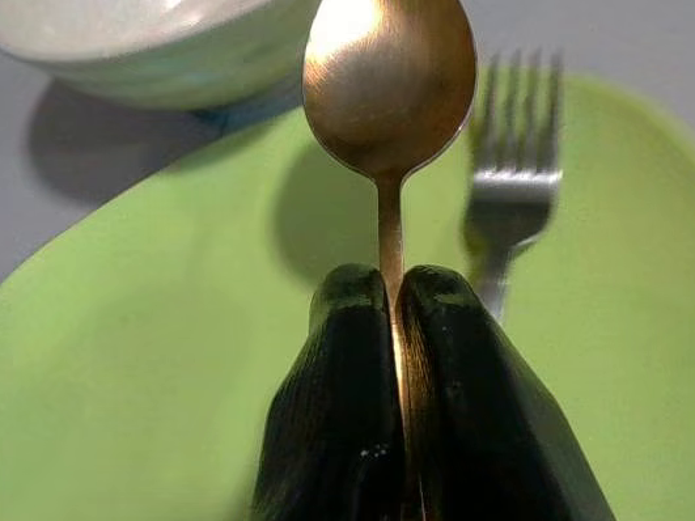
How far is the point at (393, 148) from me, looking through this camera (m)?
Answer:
0.122 meters
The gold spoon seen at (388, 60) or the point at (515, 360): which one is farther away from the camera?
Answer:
The gold spoon seen at (388, 60)
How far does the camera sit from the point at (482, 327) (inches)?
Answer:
3.0 inches
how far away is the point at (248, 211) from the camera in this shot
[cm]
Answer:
16.9 centimeters
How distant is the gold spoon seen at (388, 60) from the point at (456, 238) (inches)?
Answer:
2.0 inches
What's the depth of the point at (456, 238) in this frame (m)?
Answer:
0.145 meters
